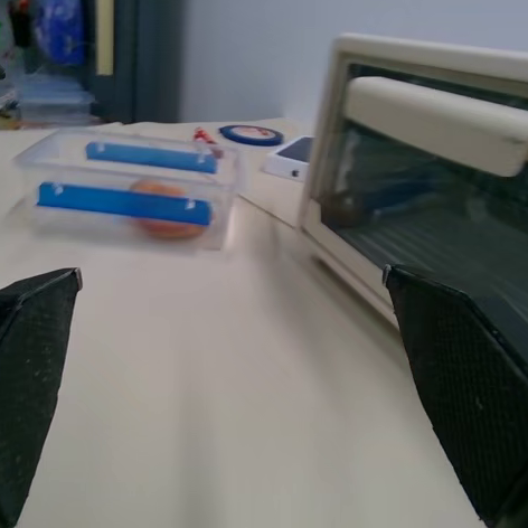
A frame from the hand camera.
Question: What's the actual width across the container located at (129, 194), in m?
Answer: 0.176 m.

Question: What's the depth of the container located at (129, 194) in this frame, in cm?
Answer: 37.4 cm.

